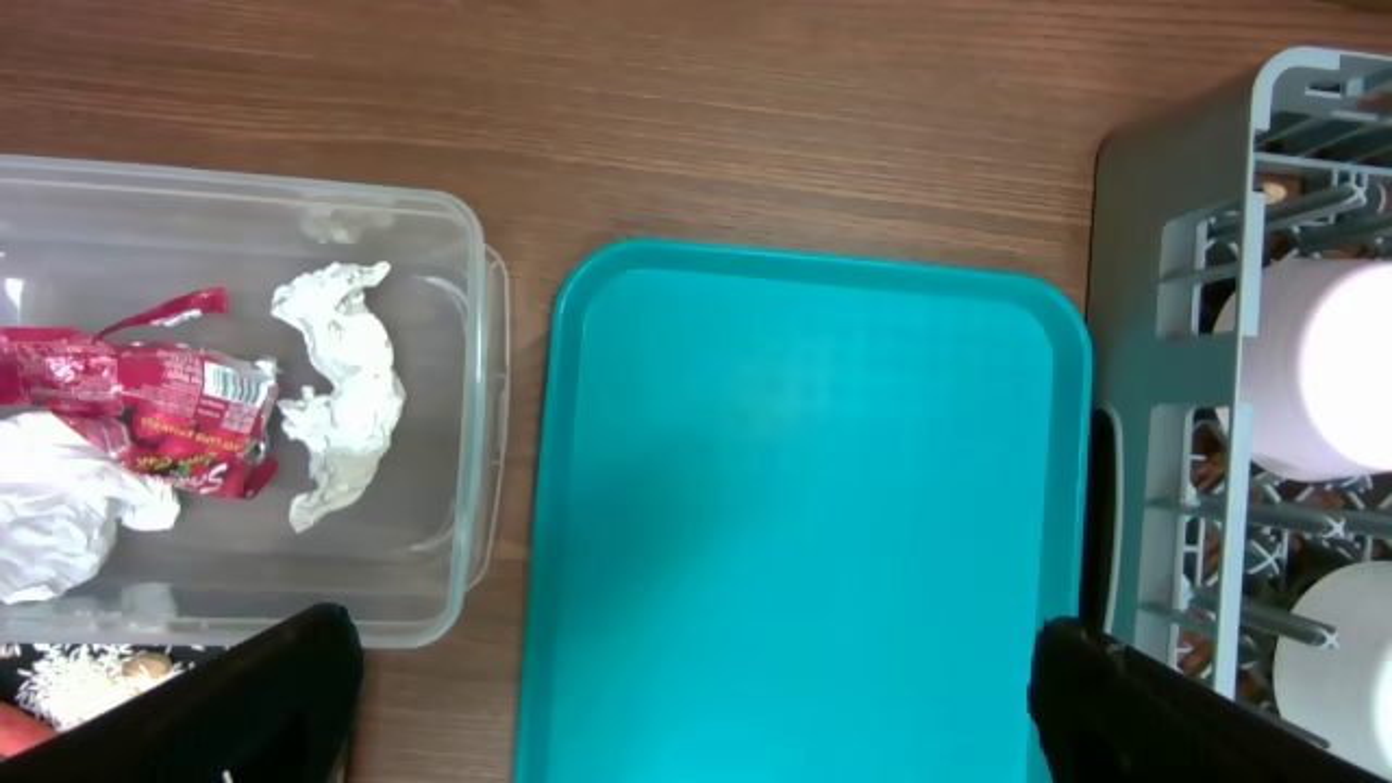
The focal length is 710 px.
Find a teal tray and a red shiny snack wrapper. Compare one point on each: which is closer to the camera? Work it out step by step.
Teal tray: pixel (810, 533), depth: about 39.9 cm
Red shiny snack wrapper: pixel (166, 403), depth: about 34.8 cm
Depths: 34.8 < 39.9
Answer: red shiny snack wrapper
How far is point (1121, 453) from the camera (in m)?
0.382
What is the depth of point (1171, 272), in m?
0.360
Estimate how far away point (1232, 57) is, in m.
0.432
